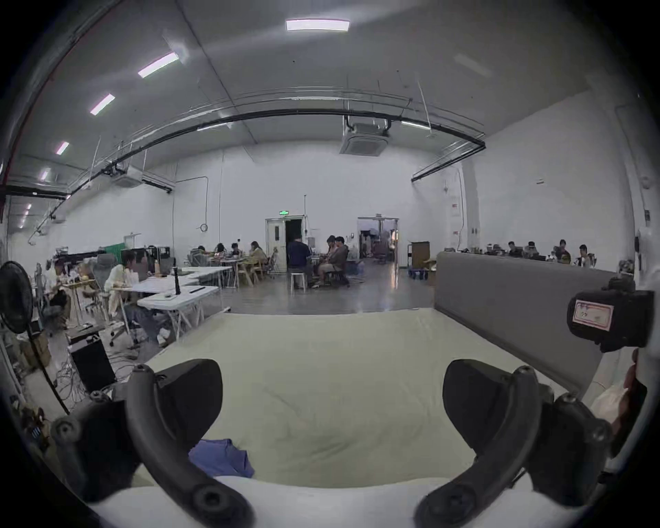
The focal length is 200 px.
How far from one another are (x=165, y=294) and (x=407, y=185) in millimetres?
8283

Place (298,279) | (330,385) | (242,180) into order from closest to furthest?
(330,385) < (298,279) < (242,180)

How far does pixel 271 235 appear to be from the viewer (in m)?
7.07

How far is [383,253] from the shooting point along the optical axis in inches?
308.21

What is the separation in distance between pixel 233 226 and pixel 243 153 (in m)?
3.06

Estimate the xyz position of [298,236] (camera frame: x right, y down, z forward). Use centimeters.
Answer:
(-117.5, -103.9, 715.8)

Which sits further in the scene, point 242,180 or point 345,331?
point 242,180

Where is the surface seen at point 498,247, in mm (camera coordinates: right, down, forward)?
(6090, -612, 5339)

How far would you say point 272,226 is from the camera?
7043 mm

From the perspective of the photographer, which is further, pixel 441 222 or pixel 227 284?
pixel 441 222

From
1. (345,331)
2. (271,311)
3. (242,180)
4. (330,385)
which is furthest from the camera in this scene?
(242,180)

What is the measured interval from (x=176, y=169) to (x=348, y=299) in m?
9.25

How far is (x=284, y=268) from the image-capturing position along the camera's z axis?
728.2 centimetres

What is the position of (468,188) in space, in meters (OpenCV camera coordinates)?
(5.461, -3.032, 6.137)

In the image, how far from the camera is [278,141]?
6.68m

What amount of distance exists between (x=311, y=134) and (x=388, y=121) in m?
4.14

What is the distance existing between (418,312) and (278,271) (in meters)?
6.27

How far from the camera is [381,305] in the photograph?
10.951 ft

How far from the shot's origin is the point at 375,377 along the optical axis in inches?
29.59

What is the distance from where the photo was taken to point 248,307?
3199mm

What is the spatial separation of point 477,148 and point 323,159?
17.729ft

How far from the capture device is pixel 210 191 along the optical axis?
6.66 metres
